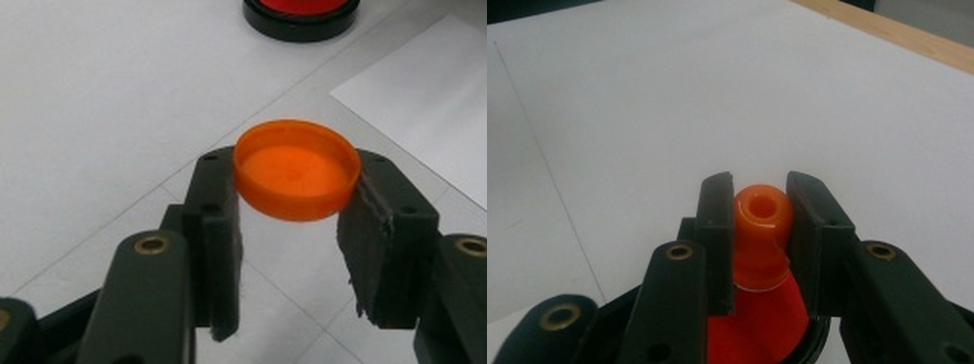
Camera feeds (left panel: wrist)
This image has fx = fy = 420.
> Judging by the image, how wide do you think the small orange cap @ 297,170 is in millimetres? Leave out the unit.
31
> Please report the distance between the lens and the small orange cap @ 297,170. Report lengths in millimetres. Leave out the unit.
105
